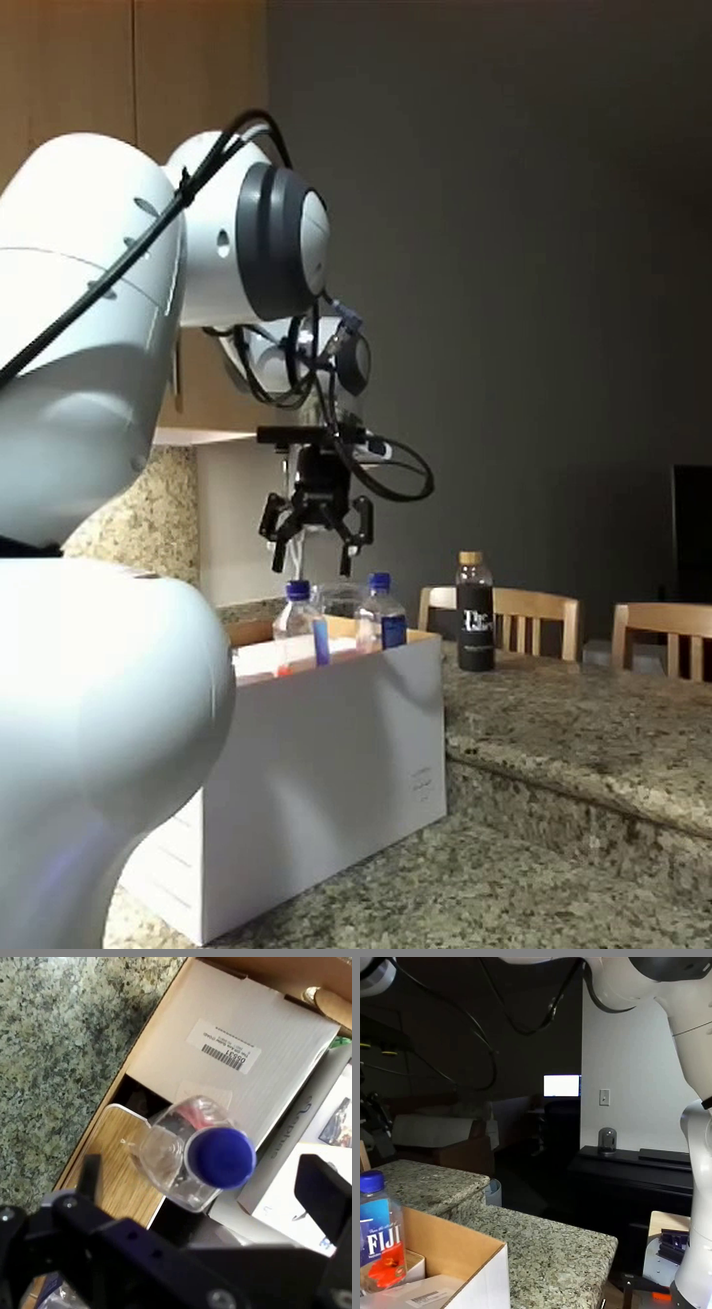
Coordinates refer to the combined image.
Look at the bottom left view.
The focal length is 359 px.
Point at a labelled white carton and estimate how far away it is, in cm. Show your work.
Pixel: (236, 1021)
Edge pixels: (166, 1008), (297, 1091)
Size in pixels = sqrt((297 - 166)^2 + (1091 - 1008)^2) = 155 px
True size ≈ 14.7 cm
Distance = focal length * true size / size in pixels = 359 * 14.7 / 155 = 34.0 cm
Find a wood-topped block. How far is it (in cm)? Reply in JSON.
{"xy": [122, 1157], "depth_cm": 34.6}
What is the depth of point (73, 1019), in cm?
50.5
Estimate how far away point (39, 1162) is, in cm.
50.9
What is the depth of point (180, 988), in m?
0.353
